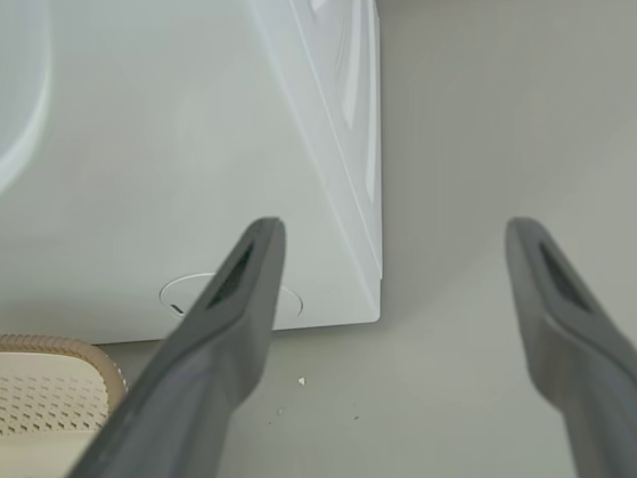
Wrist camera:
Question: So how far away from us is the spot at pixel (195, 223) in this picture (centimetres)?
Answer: 38.1 cm.

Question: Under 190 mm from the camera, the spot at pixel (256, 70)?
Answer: No.

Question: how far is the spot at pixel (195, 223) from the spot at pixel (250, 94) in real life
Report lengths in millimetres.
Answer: 124 mm.

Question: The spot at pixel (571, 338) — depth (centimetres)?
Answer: 8.1 cm.

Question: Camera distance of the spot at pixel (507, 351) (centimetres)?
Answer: 48.7 cm.

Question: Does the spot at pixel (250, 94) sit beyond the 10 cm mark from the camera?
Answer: Yes.

